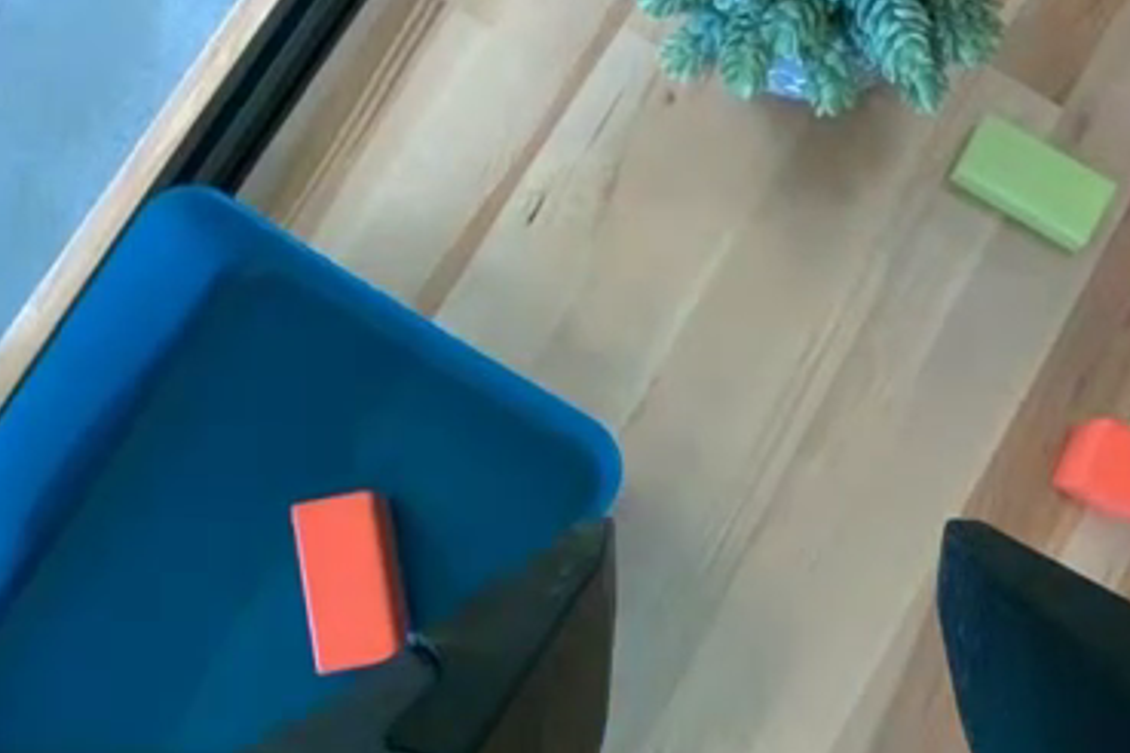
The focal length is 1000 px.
The width of the yellow-green block @ 1021,176 is 3.3 cm.
The span of the yellow-green block @ 1021,176 along its longest direction is 6.3 cm.
The distance from the camera to the yellow-green block @ 1021,176 is 40.5 cm.
The scene depth at the orange-red block @ 347,555 is 35.5 cm.
